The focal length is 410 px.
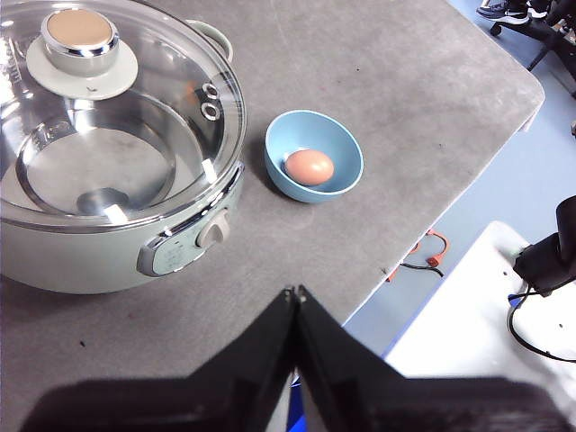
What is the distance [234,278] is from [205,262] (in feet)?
0.11

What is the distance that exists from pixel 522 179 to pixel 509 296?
1.52m

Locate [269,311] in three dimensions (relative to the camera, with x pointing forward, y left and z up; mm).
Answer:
(109, 7, -25)

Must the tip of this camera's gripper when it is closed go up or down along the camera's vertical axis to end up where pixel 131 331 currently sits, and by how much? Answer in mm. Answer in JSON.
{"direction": "down", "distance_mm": 76}

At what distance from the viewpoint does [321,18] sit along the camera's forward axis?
684 mm

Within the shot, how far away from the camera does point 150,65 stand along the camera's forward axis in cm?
38.7

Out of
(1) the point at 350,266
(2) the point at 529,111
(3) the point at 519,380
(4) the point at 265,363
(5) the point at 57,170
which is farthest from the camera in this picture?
(2) the point at 529,111

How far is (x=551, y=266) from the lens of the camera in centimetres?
51.5

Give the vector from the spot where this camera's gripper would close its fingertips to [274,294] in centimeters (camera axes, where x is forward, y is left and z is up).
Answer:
(29.3, 2.1, -5.5)

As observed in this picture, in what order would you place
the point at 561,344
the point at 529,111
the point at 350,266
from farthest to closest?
the point at 529,111 > the point at 561,344 > the point at 350,266

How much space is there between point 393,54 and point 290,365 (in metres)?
0.68

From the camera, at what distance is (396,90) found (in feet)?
2.14

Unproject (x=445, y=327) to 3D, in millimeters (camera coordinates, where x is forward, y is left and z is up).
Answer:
(528, -193, -142)

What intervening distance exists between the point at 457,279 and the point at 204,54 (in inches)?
17.15

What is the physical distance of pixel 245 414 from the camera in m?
0.06

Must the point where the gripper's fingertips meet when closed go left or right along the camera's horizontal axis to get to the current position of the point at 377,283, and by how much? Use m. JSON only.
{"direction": "right", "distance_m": 0.095}

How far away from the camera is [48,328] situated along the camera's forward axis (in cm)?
35.2

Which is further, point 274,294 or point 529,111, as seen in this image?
point 529,111

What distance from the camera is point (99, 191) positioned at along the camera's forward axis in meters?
0.39

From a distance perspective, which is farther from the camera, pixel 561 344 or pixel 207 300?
pixel 561 344

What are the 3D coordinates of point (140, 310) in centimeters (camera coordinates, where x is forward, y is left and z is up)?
(37.9, 14.2, -8.7)

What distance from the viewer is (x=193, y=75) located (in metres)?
0.39

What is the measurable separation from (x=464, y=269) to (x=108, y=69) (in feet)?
1.67

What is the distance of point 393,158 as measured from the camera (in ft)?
1.89

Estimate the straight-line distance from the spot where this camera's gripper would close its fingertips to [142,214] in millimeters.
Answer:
184

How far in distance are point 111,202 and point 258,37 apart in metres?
0.36
